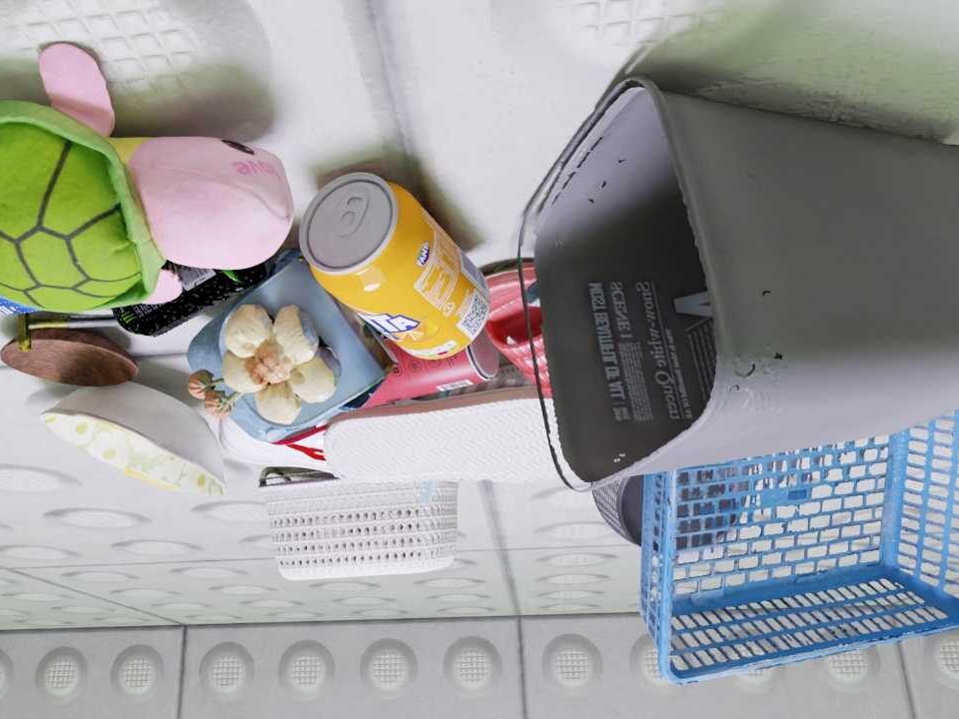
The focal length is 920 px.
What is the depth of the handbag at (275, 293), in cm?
68.1
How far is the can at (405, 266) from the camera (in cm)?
60.5
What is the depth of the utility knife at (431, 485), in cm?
89.3
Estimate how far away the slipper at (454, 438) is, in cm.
84.8
